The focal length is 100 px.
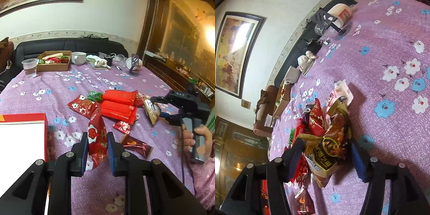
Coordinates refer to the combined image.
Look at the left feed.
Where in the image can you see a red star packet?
[82,106]

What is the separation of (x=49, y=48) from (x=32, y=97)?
1308 mm

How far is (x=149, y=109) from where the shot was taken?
0.273 m

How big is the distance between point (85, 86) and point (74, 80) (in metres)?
0.055

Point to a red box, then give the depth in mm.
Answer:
(45, 132), 153 mm

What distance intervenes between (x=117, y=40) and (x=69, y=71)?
1593 mm

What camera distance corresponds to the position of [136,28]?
1494 millimetres

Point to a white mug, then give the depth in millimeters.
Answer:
[78, 58], 490 millimeters

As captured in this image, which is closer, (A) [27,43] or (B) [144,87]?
(B) [144,87]

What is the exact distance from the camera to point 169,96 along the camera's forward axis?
227mm

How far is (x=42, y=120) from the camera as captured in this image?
0.181m

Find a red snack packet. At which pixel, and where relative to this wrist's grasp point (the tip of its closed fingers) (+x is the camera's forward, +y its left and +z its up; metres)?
(97, 137), offset (-0.029, -0.003, 0.005)

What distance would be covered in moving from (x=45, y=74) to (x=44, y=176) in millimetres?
446

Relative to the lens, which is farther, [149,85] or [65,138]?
[149,85]

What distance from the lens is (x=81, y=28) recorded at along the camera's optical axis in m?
1.265

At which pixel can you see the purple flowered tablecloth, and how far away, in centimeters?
[56, 86], 31.9 centimeters

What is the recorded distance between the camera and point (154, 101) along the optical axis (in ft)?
0.894

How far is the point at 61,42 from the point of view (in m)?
1.148

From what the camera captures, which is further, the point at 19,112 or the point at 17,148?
the point at 19,112

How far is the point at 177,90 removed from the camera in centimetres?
93.8

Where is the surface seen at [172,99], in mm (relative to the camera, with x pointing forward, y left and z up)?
(231, -172, 20)

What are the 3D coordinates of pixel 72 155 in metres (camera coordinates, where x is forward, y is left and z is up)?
(0.072, 0.027, -0.038)
